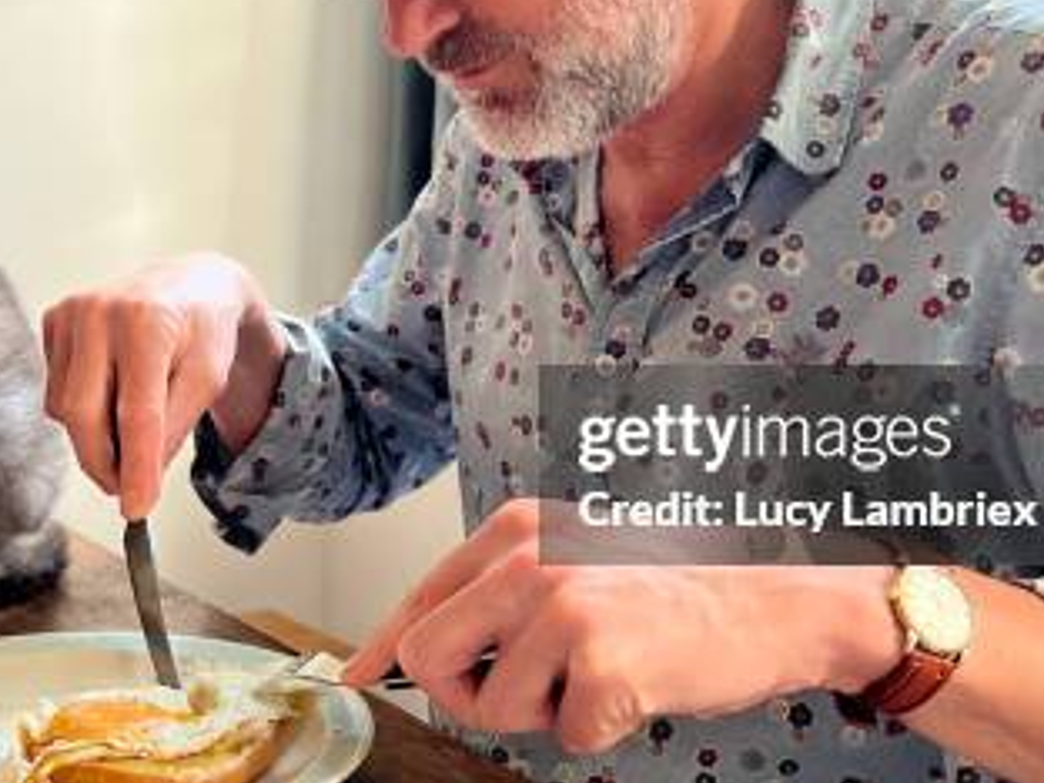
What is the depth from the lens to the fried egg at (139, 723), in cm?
74.2
